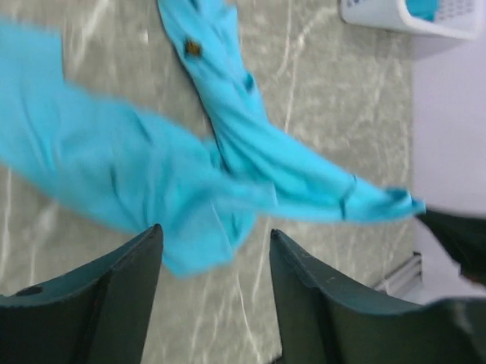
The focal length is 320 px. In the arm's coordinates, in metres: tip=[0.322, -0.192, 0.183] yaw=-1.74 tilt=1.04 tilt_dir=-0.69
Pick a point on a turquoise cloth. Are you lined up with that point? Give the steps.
Turquoise cloth: at (115, 162)
Where the gripper would land if it went straight down: (102, 212)
Error right in the picture ≈ 0.007 m
Error up in the picture ≈ 0.042 m
Picture right, in the arm's axes = (cos(yaw), sin(yaw)) = (cos(-1.74), sin(-1.74)) = (-0.168, -0.986)
Picture up, in the arm's axes = (-sin(yaw), cos(yaw)) = (0.986, -0.168)
Move = error right × picture right + error up × picture up = 0.007 × (-0.168, -0.986) + 0.042 × (0.986, -0.168) = (0.040, -0.014) m
Goal = tip + move = (0.322, -0.192) + (0.040, -0.014) = (0.362, -0.206) m
Length of the move = √(0.040² + (-0.014)²) = 0.042 m
Lined up (within 0.02 m)? 0.042 ≥ 0.02, so no
